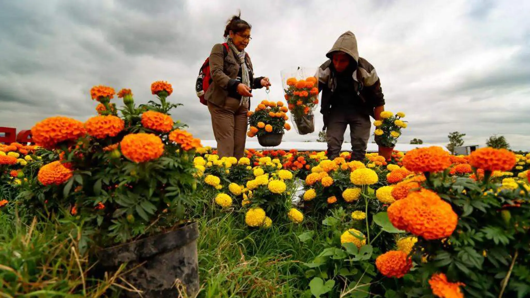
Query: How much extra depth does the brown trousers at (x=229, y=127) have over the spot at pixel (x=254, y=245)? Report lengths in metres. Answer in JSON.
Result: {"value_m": 0.86}
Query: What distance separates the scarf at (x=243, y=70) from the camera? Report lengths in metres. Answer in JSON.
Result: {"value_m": 2.55}
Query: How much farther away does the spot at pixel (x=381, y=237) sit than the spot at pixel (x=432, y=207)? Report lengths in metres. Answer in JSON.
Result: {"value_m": 0.47}
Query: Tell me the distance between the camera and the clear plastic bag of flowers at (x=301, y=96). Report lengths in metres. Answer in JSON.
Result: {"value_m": 2.66}
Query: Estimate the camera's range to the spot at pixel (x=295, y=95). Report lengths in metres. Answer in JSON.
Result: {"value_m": 2.68}
